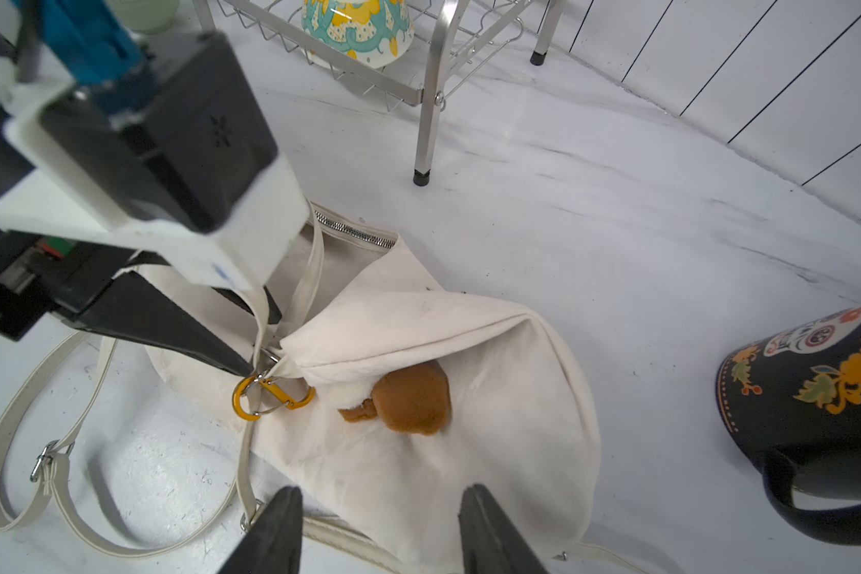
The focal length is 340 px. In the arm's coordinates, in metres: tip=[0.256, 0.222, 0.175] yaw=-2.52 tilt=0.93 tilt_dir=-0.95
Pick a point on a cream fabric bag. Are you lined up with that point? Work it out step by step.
Cream fabric bag: at (435, 346)
Going straight down, the gripper lands at: (381, 499)
Gap right in the picture ≈ 0.027 m
Gap up in the picture ≈ 0.067 m
Picture right, in the arm's axes = (cos(yaw), sin(yaw)) = (cos(-2.52), sin(-2.52)) = (-0.813, -0.582)
Picture up, in the arm's axes = (-sin(yaw), cos(yaw)) = (0.582, -0.813)
Move = gap right × picture right + gap up × picture up = 0.027 × (-0.813, -0.582) + 0.067 × (0.582, -0.813) = (0.017, -0.070) m
New position = tip + move = (0.256, 0.222) + (0.017, -0.070) = (0.273, 0.152) m
Length of the move = √(0.017² + (-0.070)²) = 0.072 m
Lined up (within 0.02 m)? 0.072 ≥ 0.02, so no
